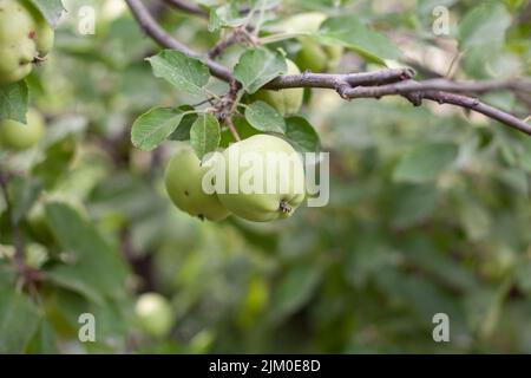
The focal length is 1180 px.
the apple cluster at pixel (238, 201) actual length (centimeters) = 9.3
the green apple at pixel (261, 174) grip opening (centimeters) = 6.0
range to the apple cluster at pixel (238, 201) (centimeters) = 77.5
the green apple at pixel (261, 174) distance from lens (centimeters) = 77.0
